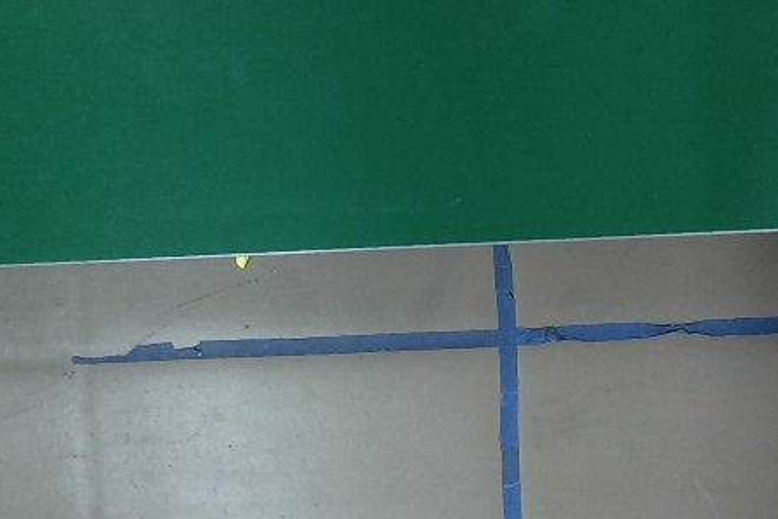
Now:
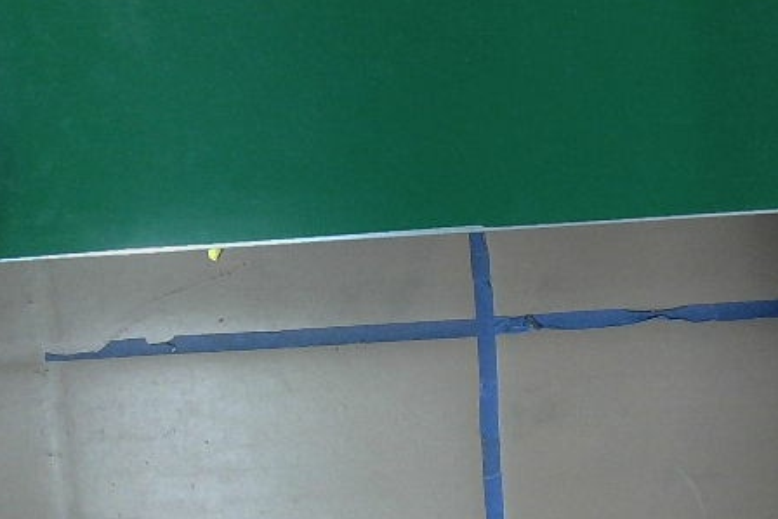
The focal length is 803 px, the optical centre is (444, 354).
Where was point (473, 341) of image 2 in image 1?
[495, 351]
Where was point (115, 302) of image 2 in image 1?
[143, 307]
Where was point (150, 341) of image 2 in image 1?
[176, 345]
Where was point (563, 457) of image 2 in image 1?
[581, 467]
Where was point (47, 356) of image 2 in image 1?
[75, 359]
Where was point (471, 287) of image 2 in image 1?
[494, 298]
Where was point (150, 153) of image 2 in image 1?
[187, 161]
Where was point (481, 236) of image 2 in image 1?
[505, 249]
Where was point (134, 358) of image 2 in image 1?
[160, 362]
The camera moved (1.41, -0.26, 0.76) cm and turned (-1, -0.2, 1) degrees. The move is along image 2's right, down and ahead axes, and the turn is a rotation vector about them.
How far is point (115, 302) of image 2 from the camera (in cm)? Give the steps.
In image 1: (143, 307)
Lens distortion: small
Without the rotation = (143, 307) rotated by (1, 0.2, -1) degrees = (145, 298)
Shift in x = 145 - 115 = 30 px
Pixels from centre = 145 - 444 = -299 px
Depth = (focal length * move right - pixels from centre * move ahead) / shift = (803 * 1.41 - (-299) * 0.76) / 30 = (1132.23 - (-227.24)) / 30 = 1359.47 / 30 = 45.3 cm
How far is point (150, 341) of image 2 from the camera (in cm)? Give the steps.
In image 1: (176, 345)
Lens distortion: small
Without the rotation = (176, 345) rotated by (1, 0.2, -1) degrees = (179, 336)
Shift in x = 179 - 150 = 29 px
Pixels from centre = 179 - 444 = -265 px
Depth = (focal length * move right - pixels from centre * move ahead) / shift = (803 * 1.41 - (-265) * 0.76) / 29 = (1132.23 - (-201.4)) / 29 = 1333.63 / 29 = 46.0 cm
